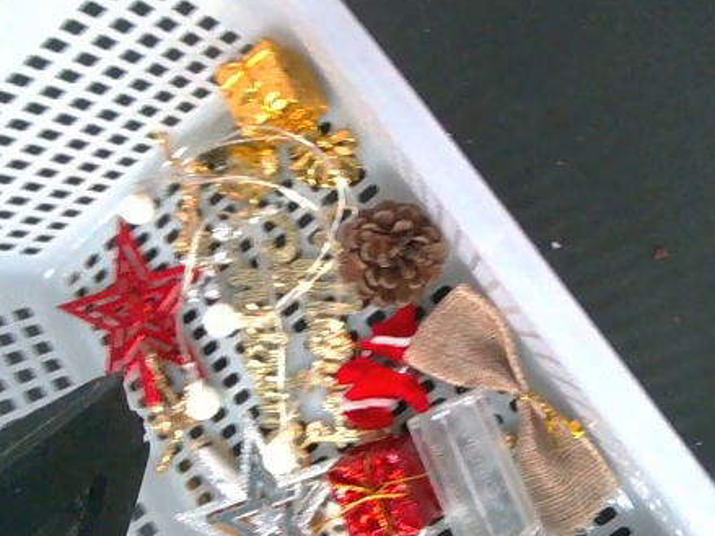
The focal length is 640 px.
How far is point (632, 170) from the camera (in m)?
0.272
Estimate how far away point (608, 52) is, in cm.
27.6
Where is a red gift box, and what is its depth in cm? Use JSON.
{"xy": [385, 494], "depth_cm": 24.9}
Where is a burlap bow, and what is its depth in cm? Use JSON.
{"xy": [464, 346], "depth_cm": 27.0}
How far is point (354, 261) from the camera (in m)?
0.262
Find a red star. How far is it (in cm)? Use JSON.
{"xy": [134, 310], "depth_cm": 31.5}
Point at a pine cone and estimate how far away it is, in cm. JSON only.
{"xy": [394, 253], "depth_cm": 26.0}
